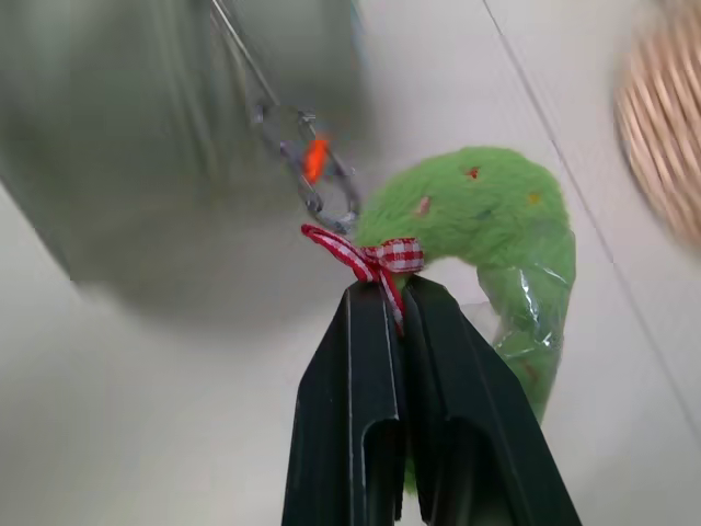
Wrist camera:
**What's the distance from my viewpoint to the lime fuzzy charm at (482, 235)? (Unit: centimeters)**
I'd say 9.9 cm.

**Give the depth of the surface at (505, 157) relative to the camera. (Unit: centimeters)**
About 10.1 cm from the camera.

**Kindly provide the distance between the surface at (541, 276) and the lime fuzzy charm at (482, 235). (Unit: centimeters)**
Around 1.8 cm, point to point.

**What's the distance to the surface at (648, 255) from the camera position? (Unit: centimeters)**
The depth is 32.3 cm.

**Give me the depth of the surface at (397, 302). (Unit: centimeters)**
About 8.2 cm from the camera.

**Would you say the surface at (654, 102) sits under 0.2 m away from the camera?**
No.

